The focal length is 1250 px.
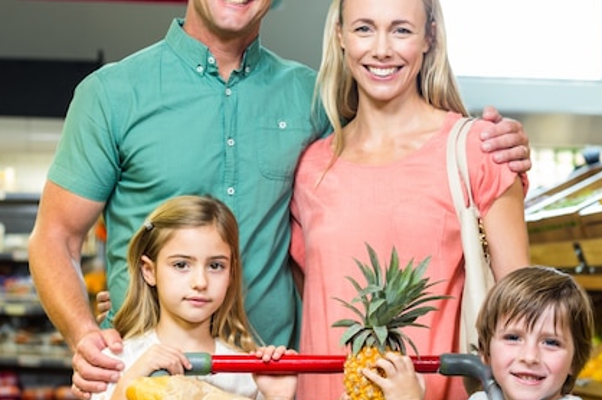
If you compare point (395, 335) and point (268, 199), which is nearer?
point (395, 335)

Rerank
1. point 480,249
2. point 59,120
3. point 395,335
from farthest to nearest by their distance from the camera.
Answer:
1. point 59,120
2. point 480,249
3. point 395,335

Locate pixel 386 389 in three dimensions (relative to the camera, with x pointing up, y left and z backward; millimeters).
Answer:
(-276, -125, -1831)

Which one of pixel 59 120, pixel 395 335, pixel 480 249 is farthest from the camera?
pixel 59 120

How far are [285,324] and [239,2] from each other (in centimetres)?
66

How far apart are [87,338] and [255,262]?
47cm

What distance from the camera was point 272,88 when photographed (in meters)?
2.60

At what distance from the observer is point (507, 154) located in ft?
7.65

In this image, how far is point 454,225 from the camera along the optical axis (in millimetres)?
2352

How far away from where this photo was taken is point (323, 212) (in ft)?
8.00

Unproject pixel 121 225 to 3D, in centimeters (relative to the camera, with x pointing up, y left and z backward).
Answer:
(-5, 36, -252)

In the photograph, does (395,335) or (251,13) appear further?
(251,13)

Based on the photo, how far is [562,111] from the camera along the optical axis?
9838 mm

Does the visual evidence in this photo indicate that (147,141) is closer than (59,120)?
Yes

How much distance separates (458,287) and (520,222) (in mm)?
171

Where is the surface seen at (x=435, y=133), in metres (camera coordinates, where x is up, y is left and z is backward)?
(0.13, -0.26, -2.43)

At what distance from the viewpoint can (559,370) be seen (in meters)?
2.06

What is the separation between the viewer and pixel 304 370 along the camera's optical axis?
1962 mm

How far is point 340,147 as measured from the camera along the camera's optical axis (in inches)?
98.9

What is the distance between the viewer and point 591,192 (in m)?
5.30

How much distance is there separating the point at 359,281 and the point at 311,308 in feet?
0.38

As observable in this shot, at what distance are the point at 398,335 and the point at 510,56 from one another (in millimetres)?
8741

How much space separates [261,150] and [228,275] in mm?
317
